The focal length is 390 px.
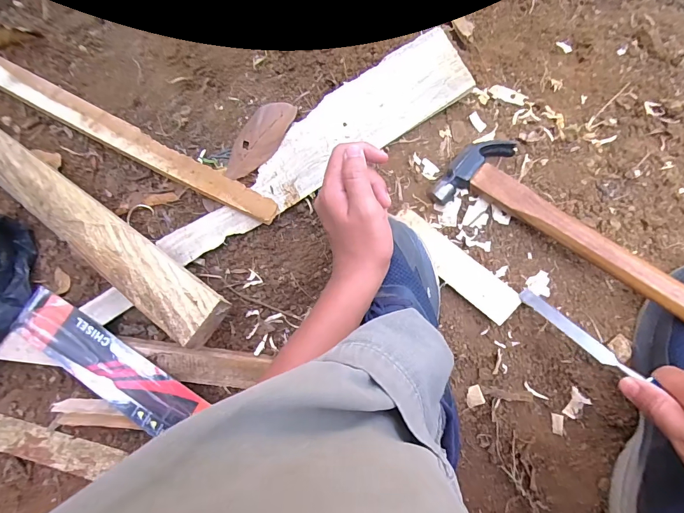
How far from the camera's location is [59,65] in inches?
19.47

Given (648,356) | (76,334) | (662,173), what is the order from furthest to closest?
(76,334) → (662,173) → (648,356)

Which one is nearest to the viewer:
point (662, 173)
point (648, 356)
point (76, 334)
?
point (648, 356)

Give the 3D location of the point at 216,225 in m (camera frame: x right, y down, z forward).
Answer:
(-0.151, -0.037, 0.467)

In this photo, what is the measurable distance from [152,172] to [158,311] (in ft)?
0.610

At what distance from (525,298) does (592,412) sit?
13.2 cm

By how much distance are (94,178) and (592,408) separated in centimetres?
63.1

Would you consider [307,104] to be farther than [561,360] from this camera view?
Yes

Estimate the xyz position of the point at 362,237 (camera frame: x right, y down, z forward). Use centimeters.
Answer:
(1.7, -1.6, 32.8)

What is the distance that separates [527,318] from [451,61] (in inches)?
11.48

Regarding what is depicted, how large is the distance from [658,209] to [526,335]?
0.191m

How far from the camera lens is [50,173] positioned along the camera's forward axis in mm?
443

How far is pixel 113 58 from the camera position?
1.592 ft

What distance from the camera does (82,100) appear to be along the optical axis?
1.587 ft

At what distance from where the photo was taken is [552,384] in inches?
16.12

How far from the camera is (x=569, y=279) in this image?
40.9cm

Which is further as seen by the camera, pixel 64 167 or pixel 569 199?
pixel 64 167

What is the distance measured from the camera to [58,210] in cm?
42.8

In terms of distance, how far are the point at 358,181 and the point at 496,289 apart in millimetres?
196

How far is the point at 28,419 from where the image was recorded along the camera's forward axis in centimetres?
50.5

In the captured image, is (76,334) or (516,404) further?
(76,334)

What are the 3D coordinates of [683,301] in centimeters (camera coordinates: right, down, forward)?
(29.4, 3.9, 33.4)

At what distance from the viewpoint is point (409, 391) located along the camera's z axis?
0.673ft
